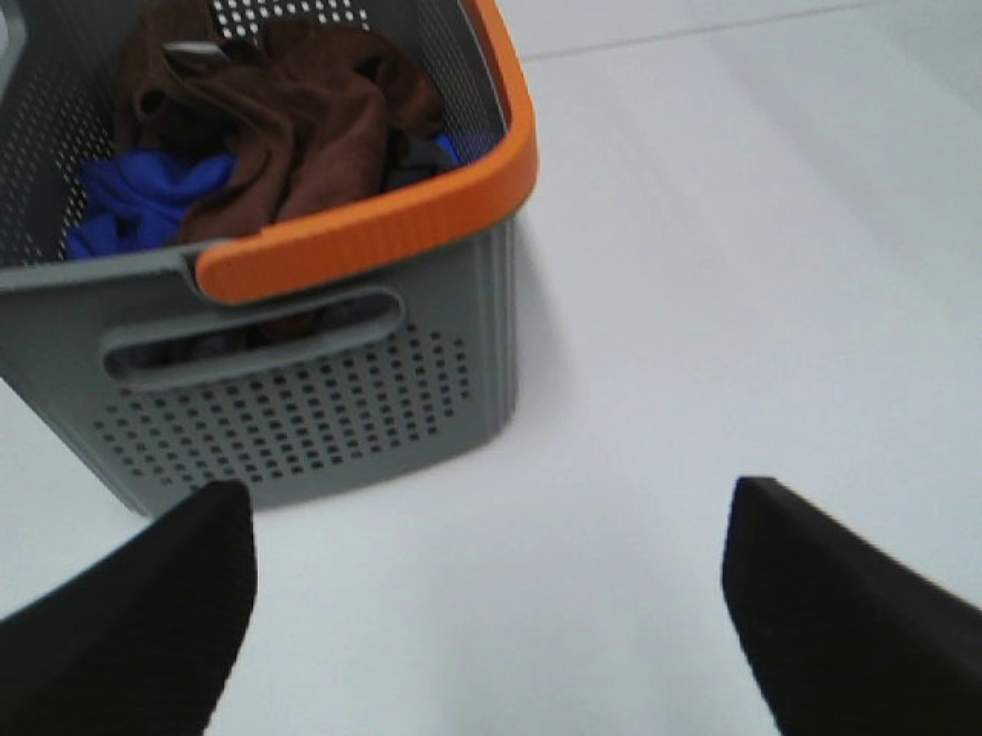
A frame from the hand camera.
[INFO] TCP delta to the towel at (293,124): left: 0.115 m, up: 0.026 m, forward: 0.388 m
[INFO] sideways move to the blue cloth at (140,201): left: 0.204 m
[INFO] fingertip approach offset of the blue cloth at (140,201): 0.357 m
